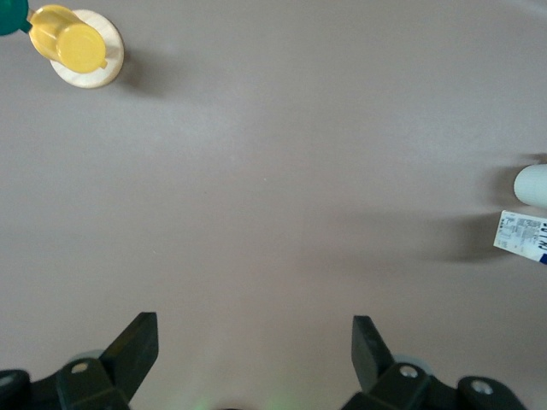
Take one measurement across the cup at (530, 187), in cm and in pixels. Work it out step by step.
Real span ≈ 7.2 cm
Opposite edges: (530, 166), (530, 205)
Span in pixels = 205 - 166 = 39 px
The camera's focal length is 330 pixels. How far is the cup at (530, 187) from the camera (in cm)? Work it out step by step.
Distance from the camera = focal length · real span / span in pixels = 330 · 7.2 / 39 = 60.9 cm
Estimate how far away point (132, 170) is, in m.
0.62
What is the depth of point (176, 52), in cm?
59.0
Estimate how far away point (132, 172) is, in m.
0.62
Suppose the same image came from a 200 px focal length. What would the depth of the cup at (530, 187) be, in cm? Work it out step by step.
Distance from the camera = focal length · real span / span in pixels = 200 · 7.2 / 39 = 36.9 cm
